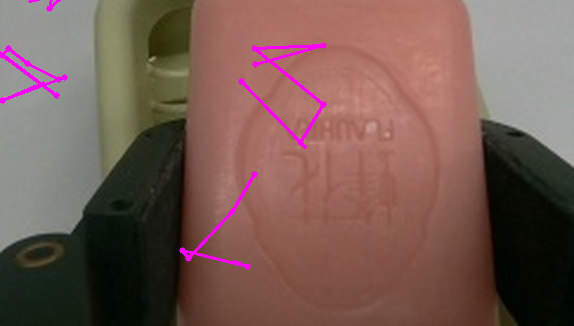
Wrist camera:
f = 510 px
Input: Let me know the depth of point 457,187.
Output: about 8.2 cm
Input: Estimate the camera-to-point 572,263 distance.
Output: about 7.0 cm
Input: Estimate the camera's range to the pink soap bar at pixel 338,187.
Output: about 8.0 cm
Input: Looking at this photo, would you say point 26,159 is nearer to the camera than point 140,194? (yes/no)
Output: no
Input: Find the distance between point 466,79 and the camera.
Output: about 8.7 cm
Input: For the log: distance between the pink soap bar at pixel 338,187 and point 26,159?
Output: about 9.5 cm
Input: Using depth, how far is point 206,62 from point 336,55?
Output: about 2.2 cm
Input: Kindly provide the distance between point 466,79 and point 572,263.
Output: about 3.3 cm
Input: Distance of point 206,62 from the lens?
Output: about 8.4 cm
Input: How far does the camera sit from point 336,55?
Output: about 8.3 cm
